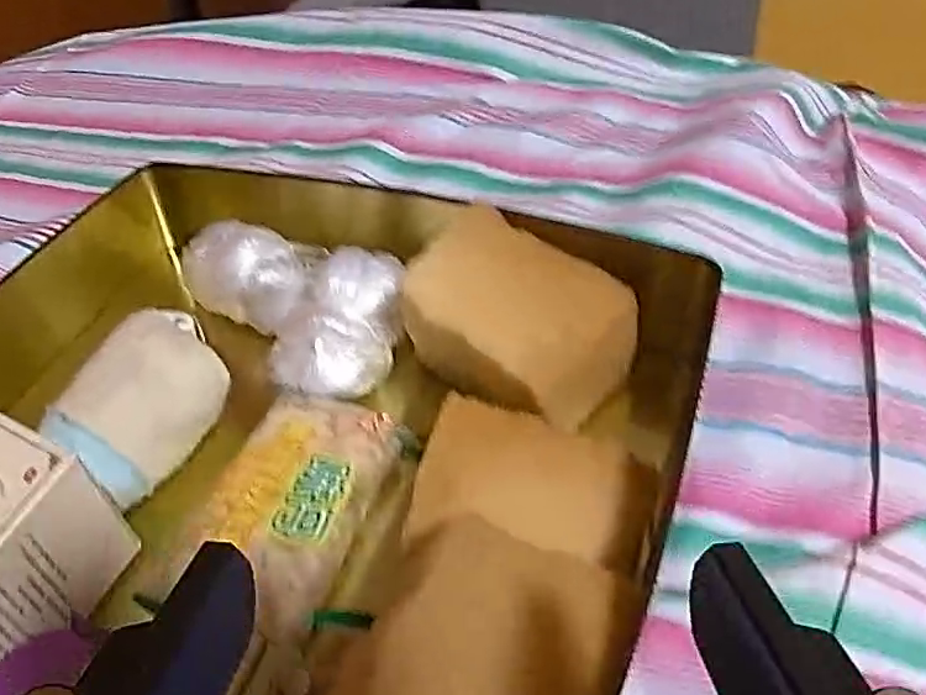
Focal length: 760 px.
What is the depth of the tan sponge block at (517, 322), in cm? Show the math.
Actual span ≈ 8.5 cm
Edge pixels: (411, 263), (622, 381)
Span in the image = √((622 − 411)² + (381 − 263)²) = 242 px
Distance from the camera = focal length × actual span ÷ span in the image = 760 × 8.5 ÷ 242 = 26.7 cm
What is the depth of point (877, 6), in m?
0.758
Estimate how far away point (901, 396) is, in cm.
26.0
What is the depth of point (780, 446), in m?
0.256
